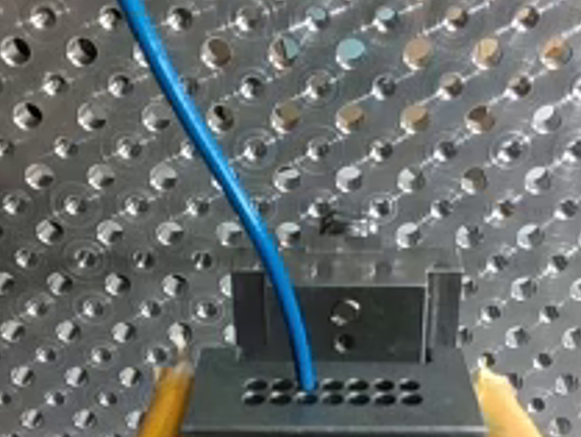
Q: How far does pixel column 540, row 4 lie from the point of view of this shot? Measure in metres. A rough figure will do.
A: 0.24 metres
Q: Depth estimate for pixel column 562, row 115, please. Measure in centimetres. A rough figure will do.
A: 26 centimetres
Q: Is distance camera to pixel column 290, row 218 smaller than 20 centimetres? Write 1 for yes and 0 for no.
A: 0
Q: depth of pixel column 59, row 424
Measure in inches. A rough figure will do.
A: 13 inches
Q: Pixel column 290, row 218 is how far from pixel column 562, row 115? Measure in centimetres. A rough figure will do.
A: 9 centimetres
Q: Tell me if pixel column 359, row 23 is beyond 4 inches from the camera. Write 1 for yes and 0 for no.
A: 1
